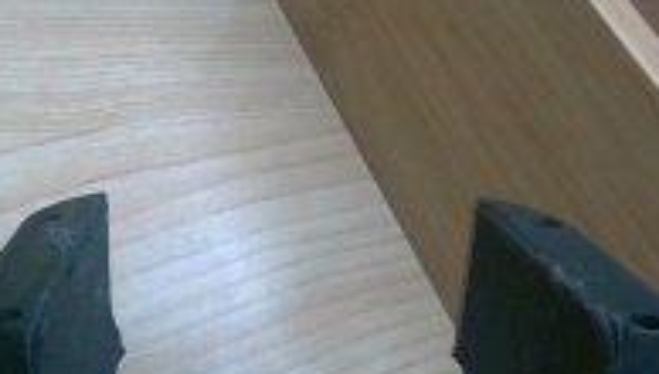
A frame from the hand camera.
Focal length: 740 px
Prompt: Point to the box wall. It may not be in the frame, in which case answer not visible.
Response: (450, 42)

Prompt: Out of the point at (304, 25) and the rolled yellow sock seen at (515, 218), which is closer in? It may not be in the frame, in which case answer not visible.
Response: not visible

Prompt: Would you say the point at (450, 127) or the point at (293, 52) is farther from the camera?
Response: The point at (293, 52).

